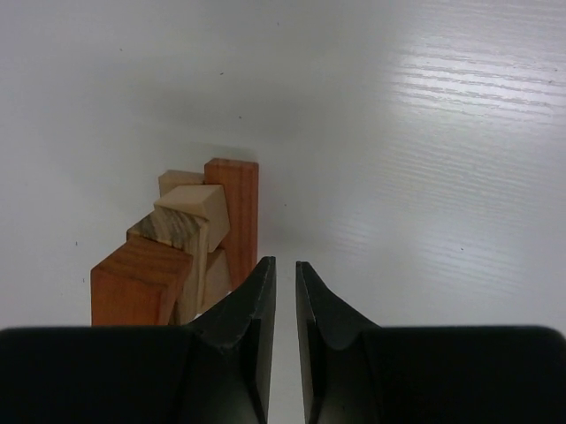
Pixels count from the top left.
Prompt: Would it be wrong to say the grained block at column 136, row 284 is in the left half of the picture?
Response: no

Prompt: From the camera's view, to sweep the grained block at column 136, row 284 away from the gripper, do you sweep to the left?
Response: yes

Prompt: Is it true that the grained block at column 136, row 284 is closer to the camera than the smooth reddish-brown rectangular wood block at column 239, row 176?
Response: yes

